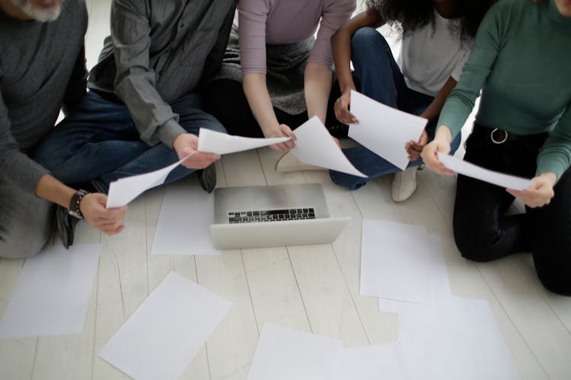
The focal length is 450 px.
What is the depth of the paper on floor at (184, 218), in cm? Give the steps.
Endpoints: (189, 183), (189, 255)
Physical size ~ 22.2 cm
Size in pixels = 255 - 183 = 72 px
Distance = focal length * physical size / size in pixels = 450 * 22.2 / 72 = 138.8 cm
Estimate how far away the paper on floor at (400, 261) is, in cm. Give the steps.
Endpoints: (397, 222), (397, 300)
Physical size ~ 23.3 cm
Size in pixels = 300 - 222 = 78 px
Distance = focal length * physical size / size in pixels = 450 * 23.3 / 78 = 134.4 cm
